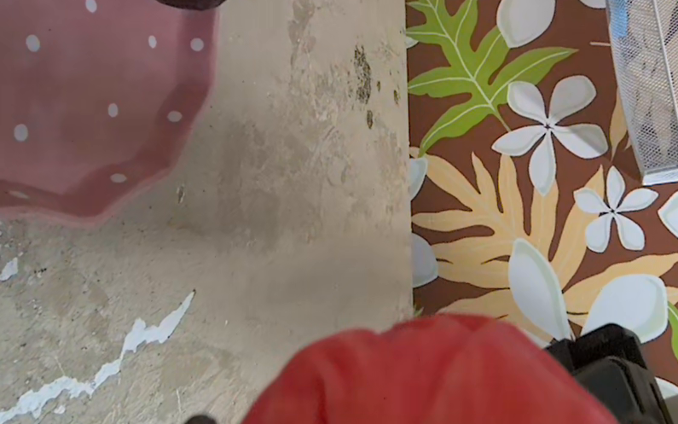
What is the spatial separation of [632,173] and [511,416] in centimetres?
69.0

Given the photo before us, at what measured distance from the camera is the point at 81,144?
26.2 cm

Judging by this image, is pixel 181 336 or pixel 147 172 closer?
pixel 147 172

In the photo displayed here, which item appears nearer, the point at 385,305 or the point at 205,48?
the point at 205,48

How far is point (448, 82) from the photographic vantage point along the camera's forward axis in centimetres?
78.0

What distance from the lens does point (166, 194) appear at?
32.4 cm

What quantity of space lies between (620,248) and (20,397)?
2.071 feet

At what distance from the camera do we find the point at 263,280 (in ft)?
1.35

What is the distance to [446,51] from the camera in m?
0.78

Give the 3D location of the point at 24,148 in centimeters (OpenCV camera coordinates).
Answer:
(-11.8, -2.5, 23.8)

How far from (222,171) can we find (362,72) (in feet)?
0.85

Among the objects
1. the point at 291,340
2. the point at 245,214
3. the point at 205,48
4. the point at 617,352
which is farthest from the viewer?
the point at 291,340

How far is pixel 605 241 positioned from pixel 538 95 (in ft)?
0.64

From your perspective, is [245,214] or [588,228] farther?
[588,228]

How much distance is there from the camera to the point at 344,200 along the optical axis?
0.54 meters

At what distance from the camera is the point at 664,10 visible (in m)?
0.65

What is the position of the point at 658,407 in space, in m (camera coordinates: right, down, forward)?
(0.105, 0.059, 0.184)

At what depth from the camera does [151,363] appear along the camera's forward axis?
318 mm

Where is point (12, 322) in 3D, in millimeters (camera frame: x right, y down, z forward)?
(-123, 37, 249)

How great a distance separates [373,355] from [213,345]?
290 millimetres

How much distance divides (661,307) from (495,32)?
0.39 m

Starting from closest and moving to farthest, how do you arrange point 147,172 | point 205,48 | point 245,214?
point 147,172
point 205,48
point 245,214

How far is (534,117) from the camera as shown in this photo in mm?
726
